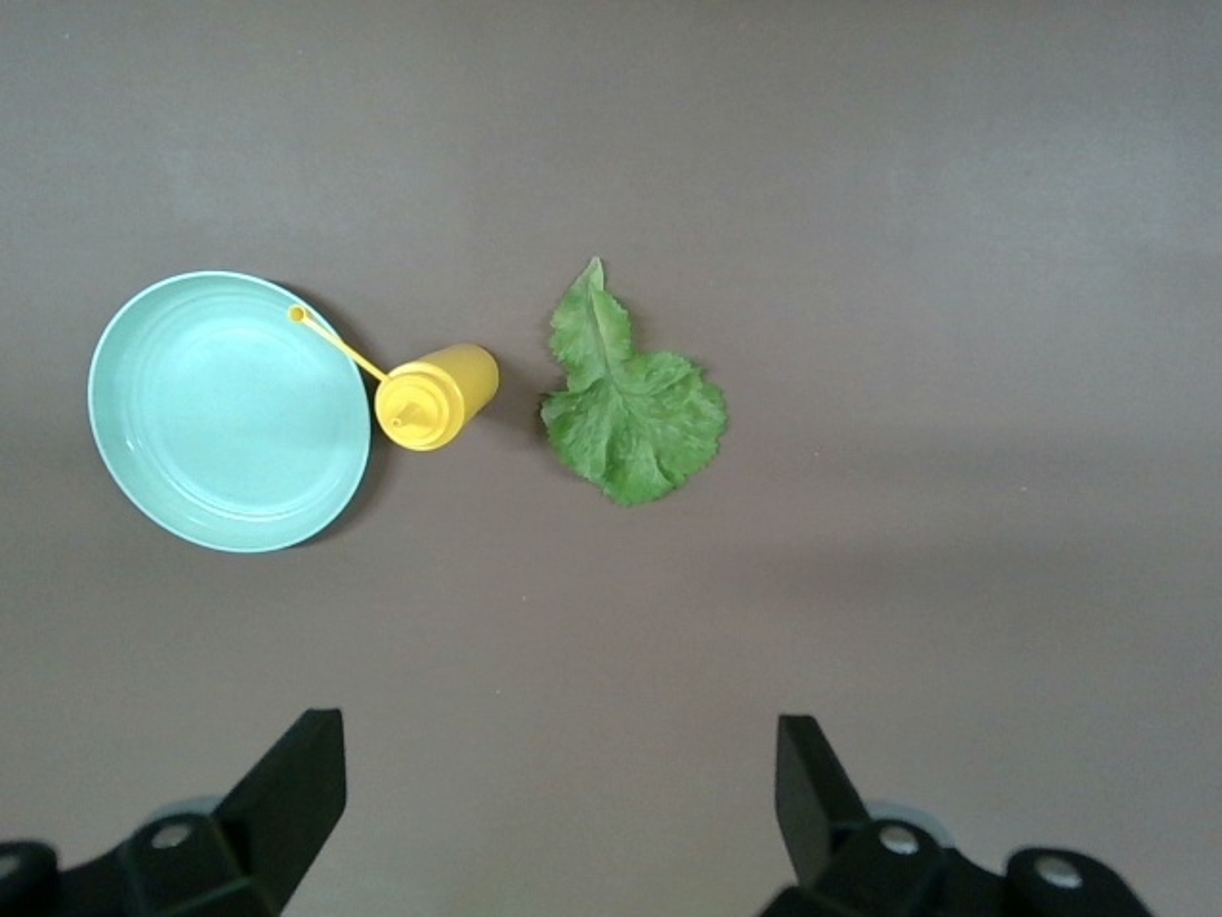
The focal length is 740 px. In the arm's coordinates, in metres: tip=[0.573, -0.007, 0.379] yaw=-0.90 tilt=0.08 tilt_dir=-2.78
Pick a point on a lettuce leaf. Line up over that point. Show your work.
Lettuce leaf: pixel (631, 411)
Spot straight below the gripper: (608, 445)
Gap right in the image: about 0.016 m
Gap up in the image: about 0.023 m
Image right, in the arm's axes = (cos(yaw), sin(yaw)) = (cos(-0.90), sin(-0.90)) = (0.622, -0.783)
Image up, in the arm's axes = (-sin(yaw), cos(yaw)) = (0.783, 0.622)
Move = gap right * image right + gap up * image up = 0.016 * (0.622, -0.783) + 0.023 * (0.783, 0.622) = (0.028, 0.002) m
Goal = tip + move = (0.573, -0.007) + (0.028, 0.002) = (0.601, -0.005) m
Distance to move = sqrt(0.028^2 + 0.002^2) = 0.028 m
Lined up before the move (within 0.02 m)? 0.028 >= 0.02, so no
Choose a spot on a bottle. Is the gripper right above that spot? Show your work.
Bottle: pixel (434, 396)
Spot straight below the gripper: (608, 445)
Gap right in the image: about -0.086 m
Gap up in the image: about 0.049 m
Image right, in the arm's axes = (cos(yaw), sin(yaw)) = (cos(-0.90), sin(-0.90)) = (0.622, -0.783)
Image up, in the arm's axes = (-sin(yaw), cos(yaw)) = (0.783, 0.622)
Move = gap right * image right + gap up * image up = -0.086 * (0.622, -0.783) + 0.049 * (0.783, 0.622) = (-0.015, 0.098) m
Goal = tip + move = (0.573, -0.007) + (-0.015, 0.098) = (0.558, 0.091) m
Distance to move = sqrt((-0.015)^2 + 0.098^2) = 0.099 m
Lined up (within 0.02 m)? 0.099 >= 0.02, so no
